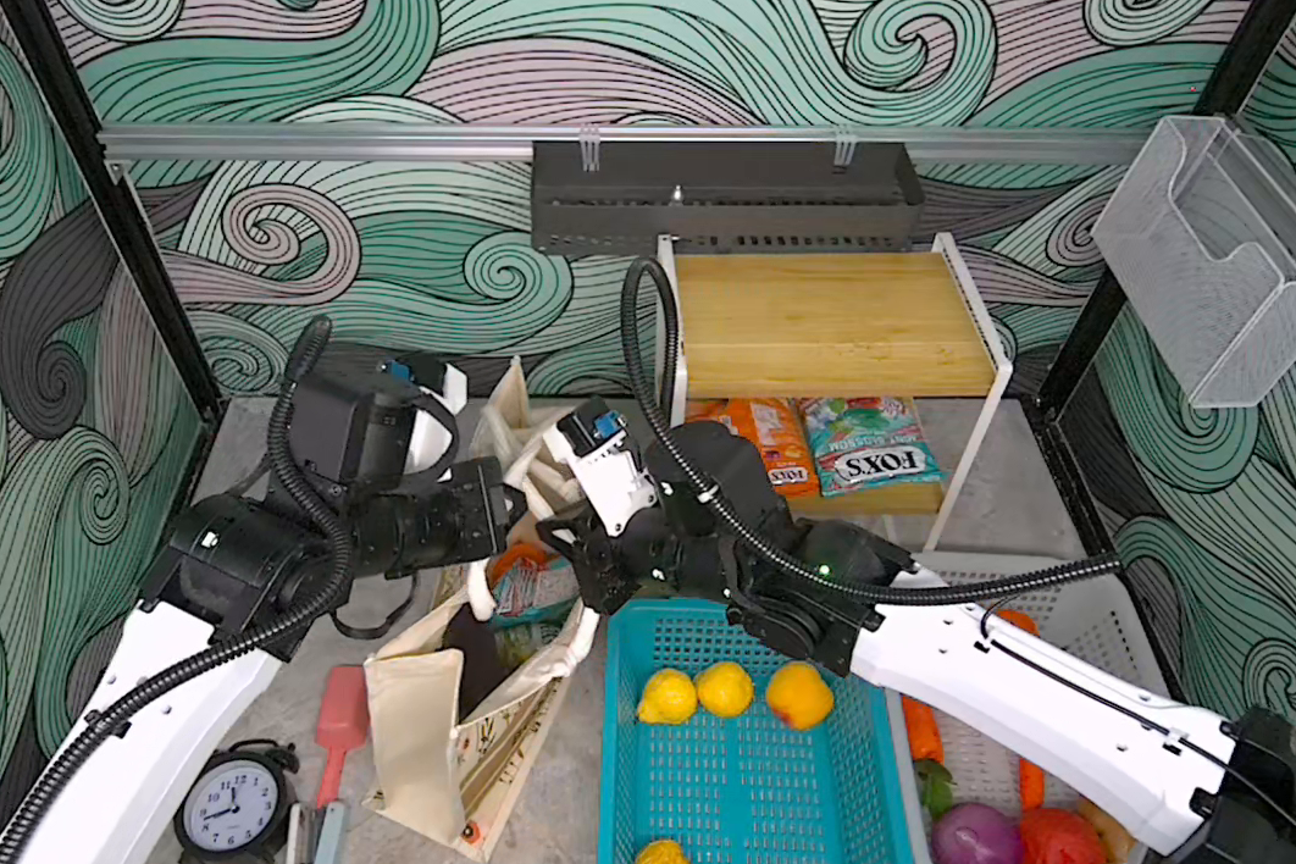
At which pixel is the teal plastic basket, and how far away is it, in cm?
(846, 775), 86.3 cm
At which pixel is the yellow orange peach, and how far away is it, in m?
(799, 694), 0.903 m
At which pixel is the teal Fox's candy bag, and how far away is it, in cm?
(860, 442), 93.0 cm
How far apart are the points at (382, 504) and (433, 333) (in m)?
0.72
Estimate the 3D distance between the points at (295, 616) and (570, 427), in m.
0.24
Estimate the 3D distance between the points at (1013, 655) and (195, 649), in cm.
41.8
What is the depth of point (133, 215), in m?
1.03
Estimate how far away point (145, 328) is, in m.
1.11
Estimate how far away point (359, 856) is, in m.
0.85
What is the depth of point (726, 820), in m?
0.87
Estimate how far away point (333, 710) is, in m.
0.92
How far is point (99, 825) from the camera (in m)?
0.40
